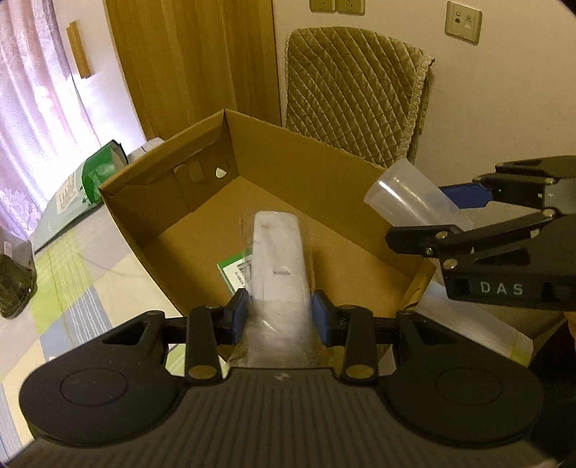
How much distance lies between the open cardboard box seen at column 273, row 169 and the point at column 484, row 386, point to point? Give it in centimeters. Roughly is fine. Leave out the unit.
35
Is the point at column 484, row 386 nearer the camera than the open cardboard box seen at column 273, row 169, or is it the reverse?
point at column 484, row 386
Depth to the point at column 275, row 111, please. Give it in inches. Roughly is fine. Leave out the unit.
35
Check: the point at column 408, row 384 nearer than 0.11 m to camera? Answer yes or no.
yes
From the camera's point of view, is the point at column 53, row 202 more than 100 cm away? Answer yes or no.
no
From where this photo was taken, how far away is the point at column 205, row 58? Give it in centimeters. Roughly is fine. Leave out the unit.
57
